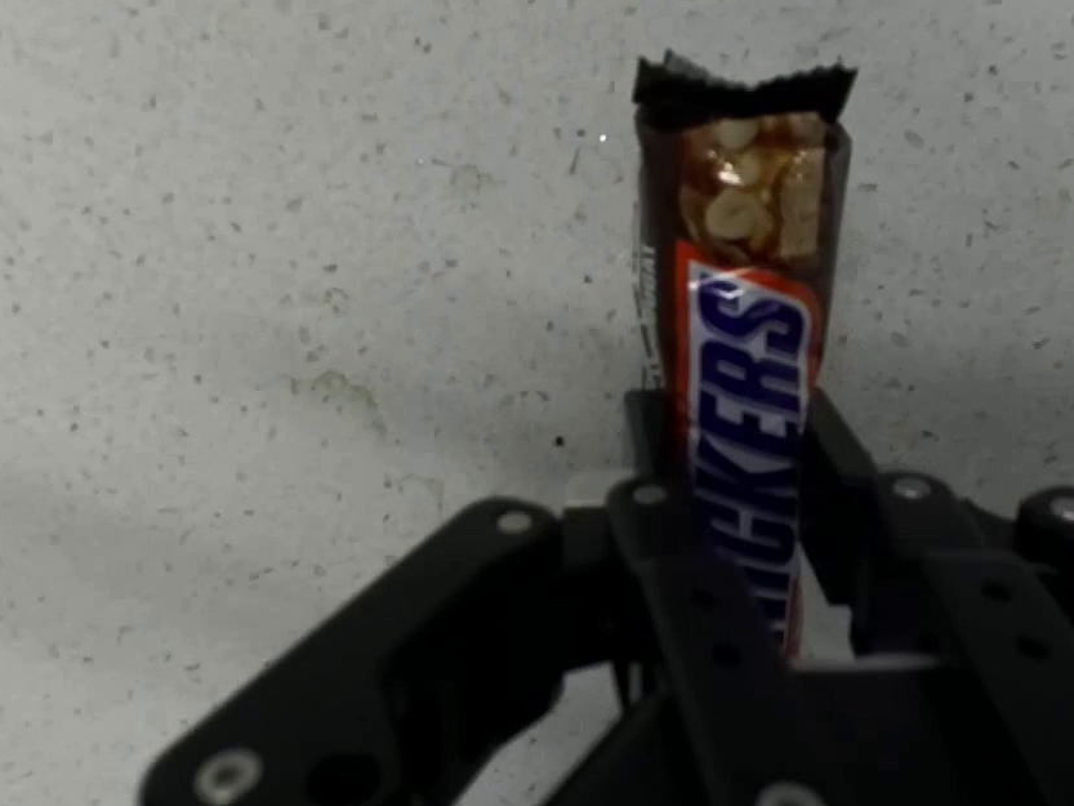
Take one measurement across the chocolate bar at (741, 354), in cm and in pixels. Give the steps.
True size ≈ 2.9 cm
Edges: (646, 347), (820, 361)
Size in pixels = √((820 − 646)² + (361 − 347)²) = 175 px
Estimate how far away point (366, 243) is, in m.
0.221
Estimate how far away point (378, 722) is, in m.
0.090
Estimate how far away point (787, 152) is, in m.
0.140
